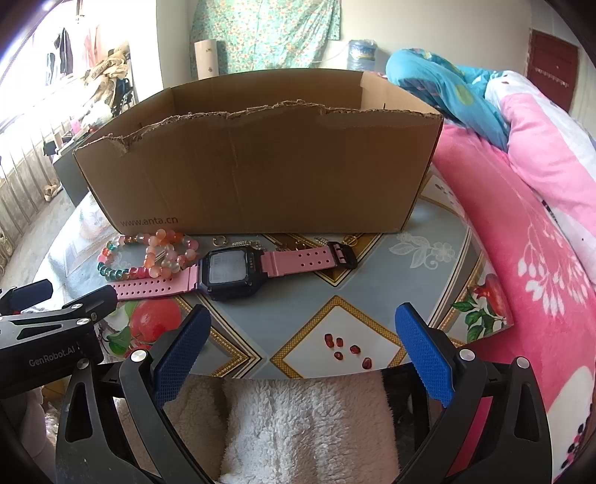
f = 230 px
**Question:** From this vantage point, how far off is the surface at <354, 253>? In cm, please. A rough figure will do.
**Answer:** Seen from the camera, the surface at <354, 253> lies at a depth of 19 cm.

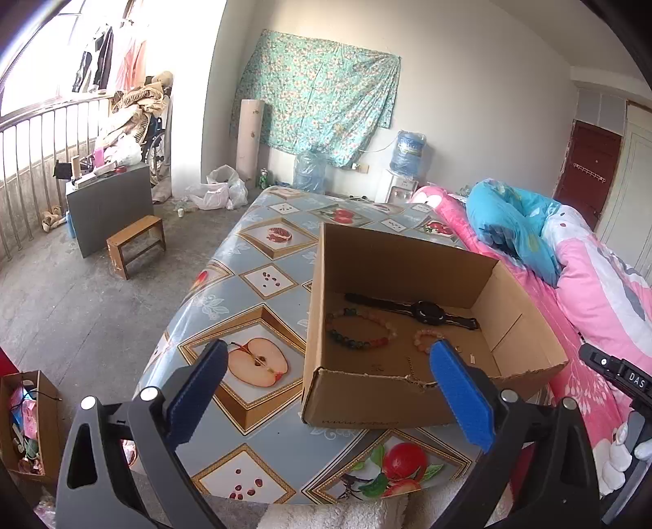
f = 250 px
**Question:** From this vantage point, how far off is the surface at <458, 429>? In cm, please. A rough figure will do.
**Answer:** Seen from the camera, the surface at <458, 429> lies at a depth of 22 cm.

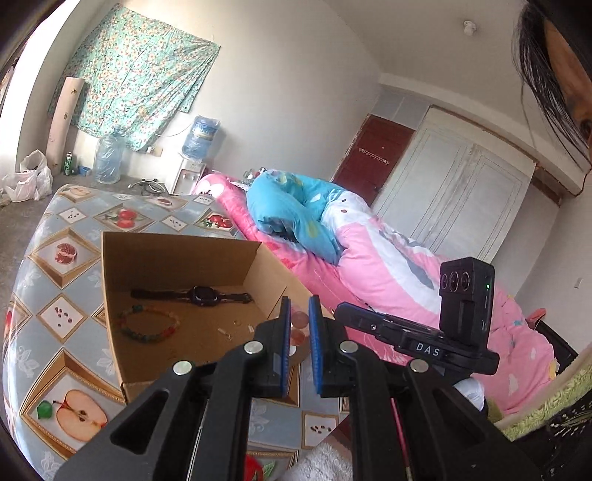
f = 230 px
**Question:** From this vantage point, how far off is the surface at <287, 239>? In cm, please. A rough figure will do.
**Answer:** Seen from the camera, the surface at <287, 239> lies at a depth of 76 cm.

